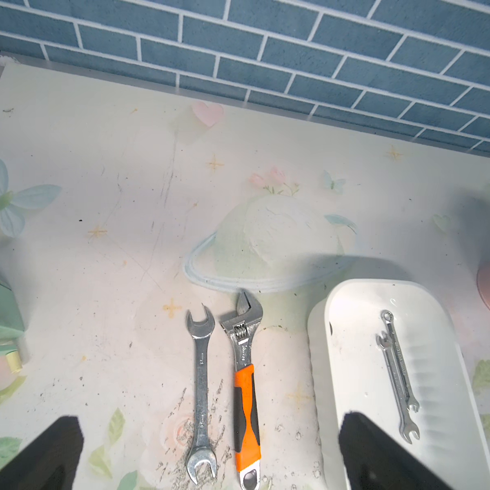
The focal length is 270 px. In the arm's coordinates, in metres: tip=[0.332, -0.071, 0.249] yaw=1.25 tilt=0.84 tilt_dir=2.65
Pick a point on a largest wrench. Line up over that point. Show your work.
Largest wrench: pixel (241, 325)
Spot straight below the gripper: (173, 384)
Gap right in the picture ≈ 0.081 m
Gap up in the picture ≈ 0.062 m
Picture right, in the arm's axes = (cos(yaw), sin(yaw)) = (cos(1.25), sin(1.25)) = (0.315, 0.949)
Picture up, in the arm's axes = (-sin(yaw), cos(yaw)) = (-0.949, 0.315)
Move = gap right · picture right + gap up · picture up = 0.081 · (0.315, 0.949) + 0.062 · (-0.949, 0.315) = (-0.033, 0.096) m
Goal = tip + move = (0.332, -0.071) + (-0.033, 0.096) = (0.299, 0.025) m
Distance to move = √((-0.033)² + 0.096²) = 0.102 m
Already lined up (within 0.02 m)? 0.102 ≥ 0.02, so no
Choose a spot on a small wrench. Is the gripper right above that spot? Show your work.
Small wrench: pixel (407, 427)
Spot straight below the gripper: (173, 384)
Gap right in the picture ≈ 0.291 m
Gap up in the picture ≈ -0.052 m
Picture right, in the arm's axes = (cos(yaw), sin(yaw)) = (cos(1.25), sin(1.25)) = (0.315, 0.949)
Picture up, in the arm's axes = (-sin(yaw), cos(yaw)) = (-0.949, 0.315)
Move = gap right · picture right + gap up · picture up = 0.291 · (0.315, 0.949) + (-0.052) · (-0.949, 0.315) = (0.141, 0.260) m
Goal = tip + move = (0.332, -0.071) + (0.141, 0.260) = (0.473, 0.189) m
Distance to move = √(0.141² + 0.260²) = 0.296 m
Lined up (within 0.02 m)? 0.296 ≥ 0.02, so no
